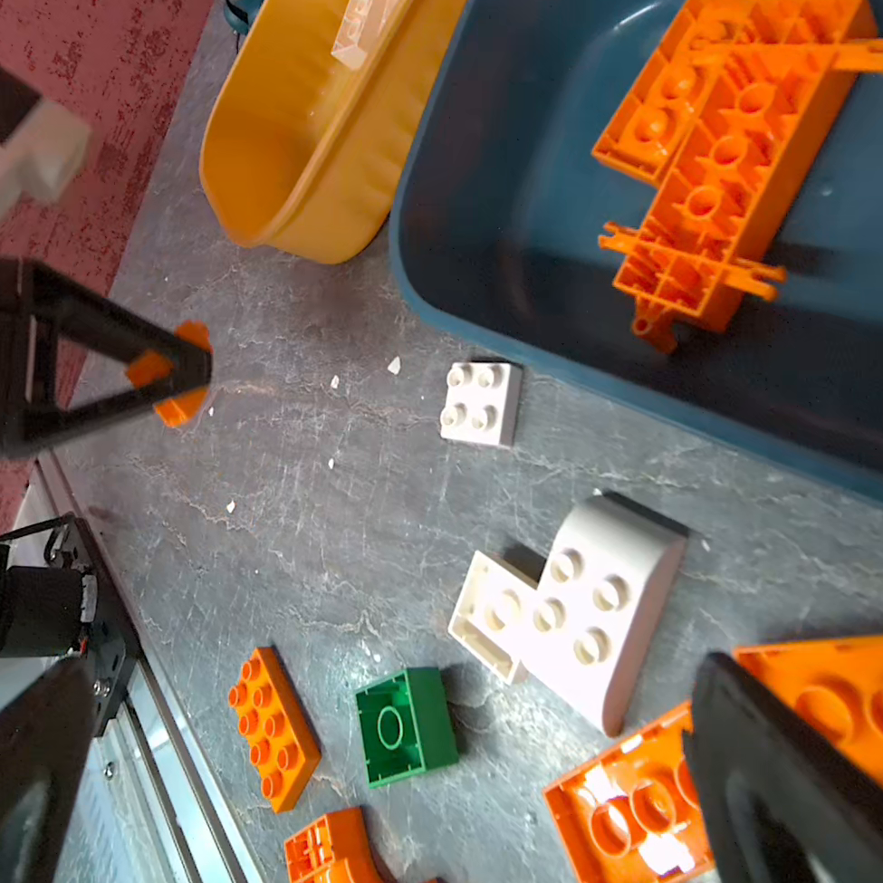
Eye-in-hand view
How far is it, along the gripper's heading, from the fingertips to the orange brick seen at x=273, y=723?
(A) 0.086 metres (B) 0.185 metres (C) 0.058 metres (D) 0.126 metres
(D)
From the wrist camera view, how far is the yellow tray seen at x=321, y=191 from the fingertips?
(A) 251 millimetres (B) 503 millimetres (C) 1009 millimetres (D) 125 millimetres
(A)
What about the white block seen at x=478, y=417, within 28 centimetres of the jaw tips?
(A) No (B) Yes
(B)
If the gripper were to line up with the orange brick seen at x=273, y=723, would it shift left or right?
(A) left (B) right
(A)
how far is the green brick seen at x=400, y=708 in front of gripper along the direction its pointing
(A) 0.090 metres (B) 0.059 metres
(A)
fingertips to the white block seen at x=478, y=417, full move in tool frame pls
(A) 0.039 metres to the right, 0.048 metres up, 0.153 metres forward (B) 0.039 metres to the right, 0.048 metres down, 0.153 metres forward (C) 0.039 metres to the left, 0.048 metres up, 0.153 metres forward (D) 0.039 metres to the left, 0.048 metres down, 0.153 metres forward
(B)
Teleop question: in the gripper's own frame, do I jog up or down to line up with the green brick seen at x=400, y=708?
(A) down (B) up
(A)
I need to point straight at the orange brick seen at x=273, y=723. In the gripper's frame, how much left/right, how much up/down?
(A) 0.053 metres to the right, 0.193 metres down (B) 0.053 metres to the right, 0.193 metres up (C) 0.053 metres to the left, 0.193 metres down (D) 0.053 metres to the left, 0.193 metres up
(C)
